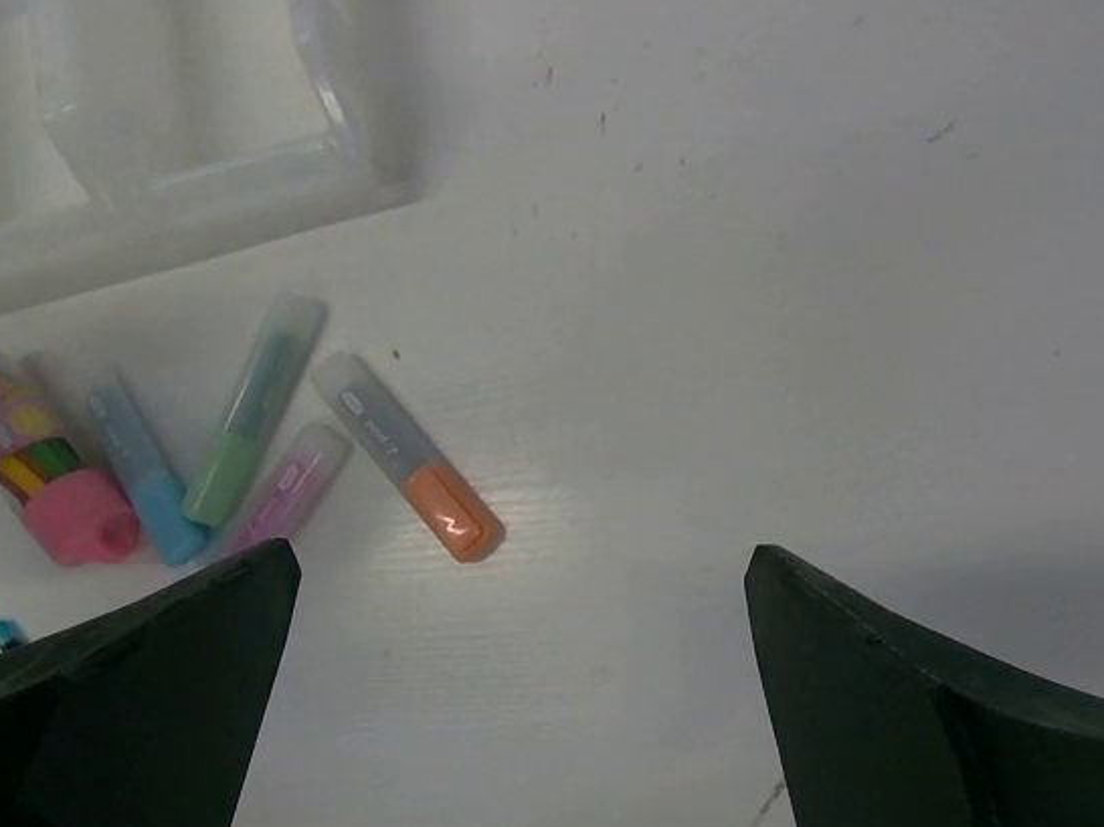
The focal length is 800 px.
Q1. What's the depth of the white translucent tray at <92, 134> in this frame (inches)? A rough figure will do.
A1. 13

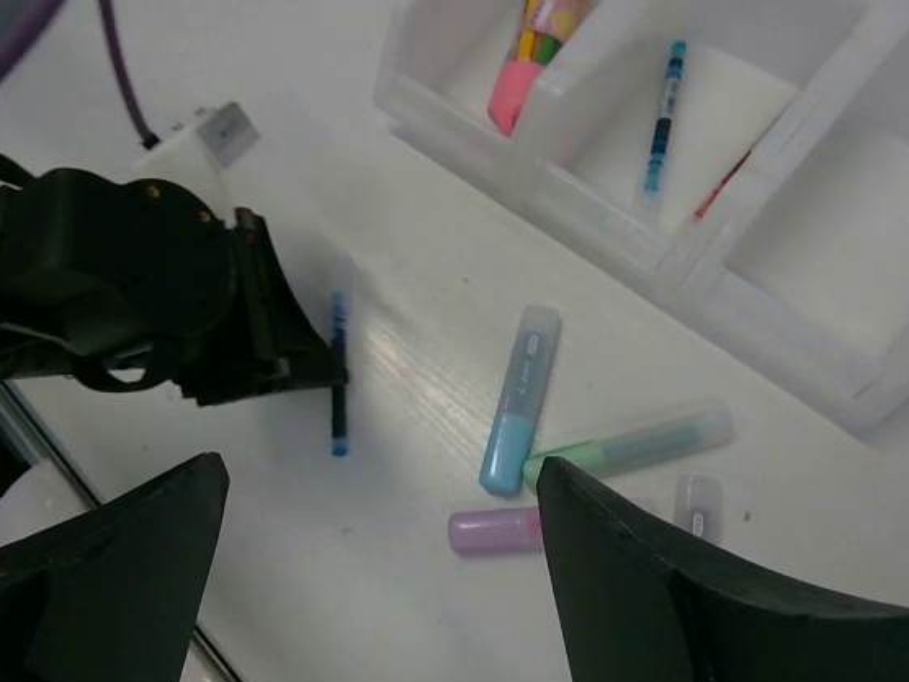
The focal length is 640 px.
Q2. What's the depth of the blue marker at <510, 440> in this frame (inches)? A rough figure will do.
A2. 15

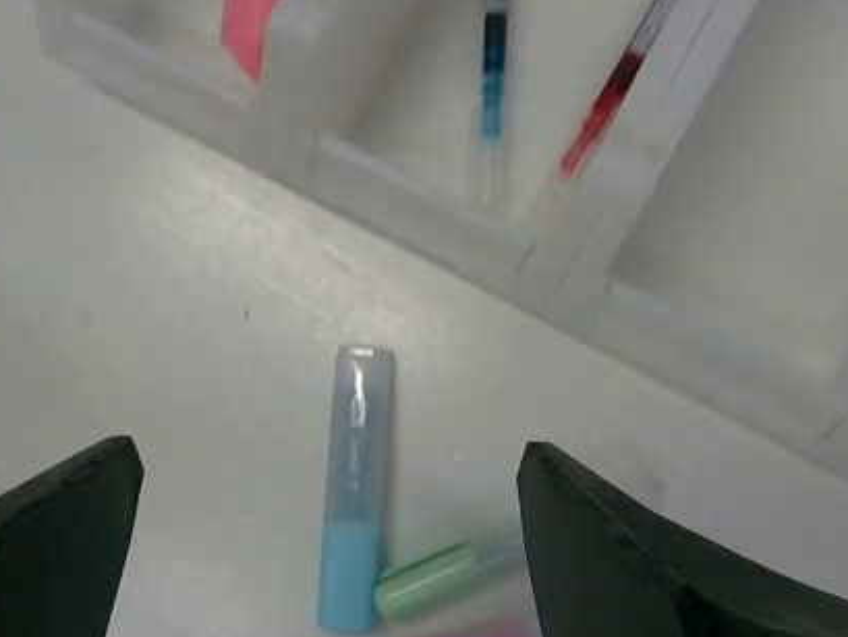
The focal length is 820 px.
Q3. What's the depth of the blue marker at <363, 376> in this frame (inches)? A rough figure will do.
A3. 13

